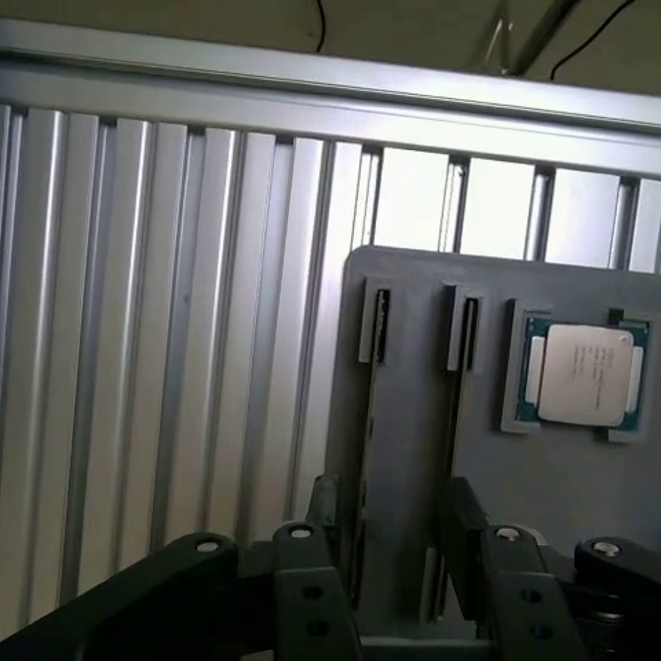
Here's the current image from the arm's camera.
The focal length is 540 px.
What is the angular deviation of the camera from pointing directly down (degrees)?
About 2°
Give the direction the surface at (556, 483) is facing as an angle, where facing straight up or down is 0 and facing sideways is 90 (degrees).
About 0°
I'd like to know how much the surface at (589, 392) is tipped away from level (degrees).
About 0°
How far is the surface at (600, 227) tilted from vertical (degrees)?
About 90°
